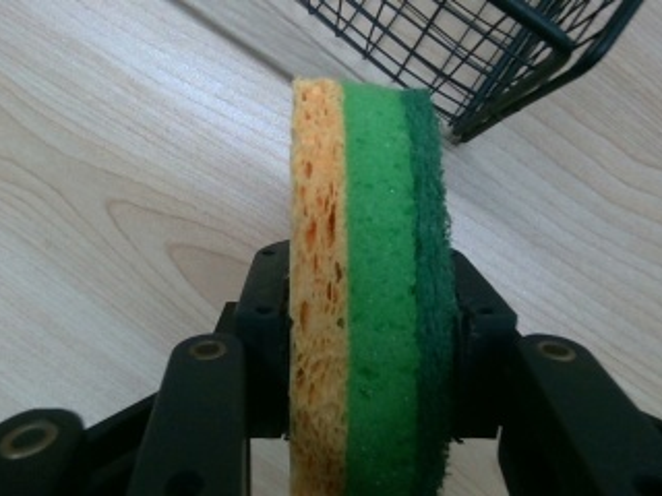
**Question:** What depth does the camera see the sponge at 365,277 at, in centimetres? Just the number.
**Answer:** 7.3

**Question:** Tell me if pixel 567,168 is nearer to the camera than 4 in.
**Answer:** no

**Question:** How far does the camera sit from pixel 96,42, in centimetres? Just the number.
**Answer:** 16.4

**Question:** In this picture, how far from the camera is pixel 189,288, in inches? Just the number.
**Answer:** 6.6

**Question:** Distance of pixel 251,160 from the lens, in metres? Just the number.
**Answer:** 0.168

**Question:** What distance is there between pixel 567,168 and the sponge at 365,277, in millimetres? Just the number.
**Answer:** 136

